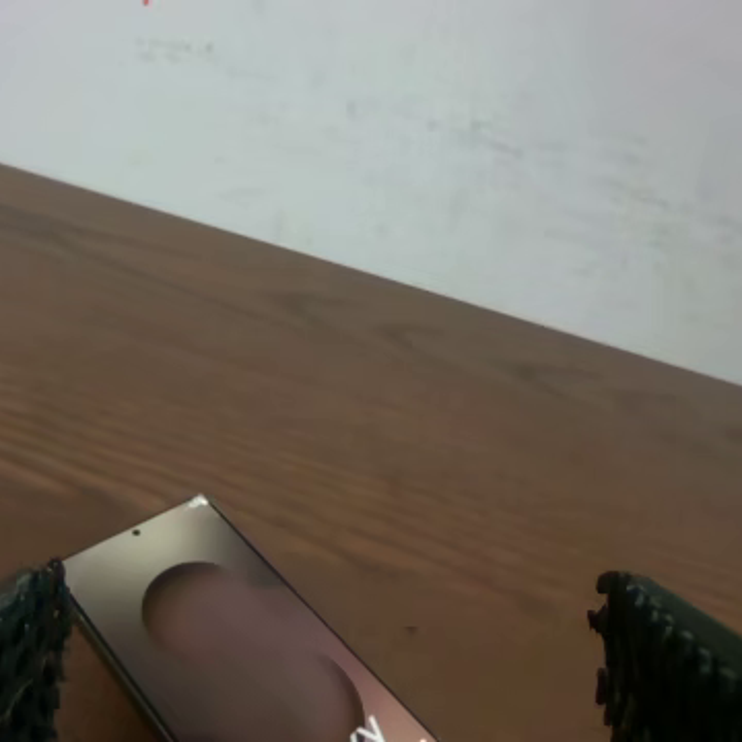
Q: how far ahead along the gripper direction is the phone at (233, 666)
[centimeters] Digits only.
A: 11
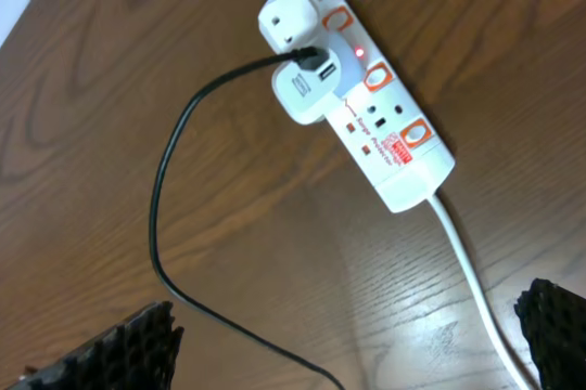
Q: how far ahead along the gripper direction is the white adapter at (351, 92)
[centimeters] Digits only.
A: 22
